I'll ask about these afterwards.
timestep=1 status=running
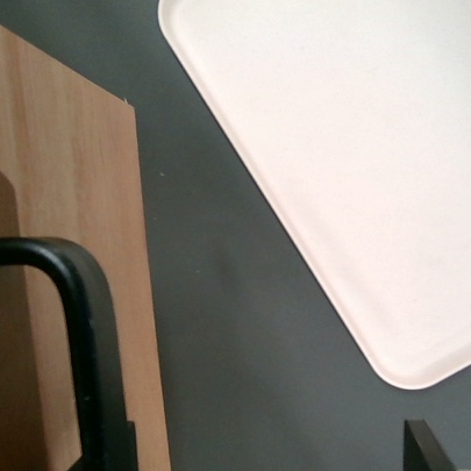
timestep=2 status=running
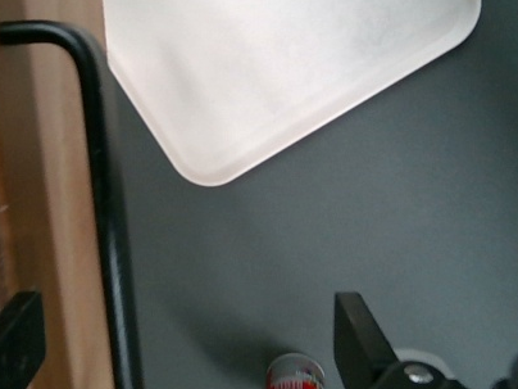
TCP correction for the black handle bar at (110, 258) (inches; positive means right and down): -0.8, -0.6
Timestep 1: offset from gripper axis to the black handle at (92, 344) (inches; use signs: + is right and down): -1.5, -1.6
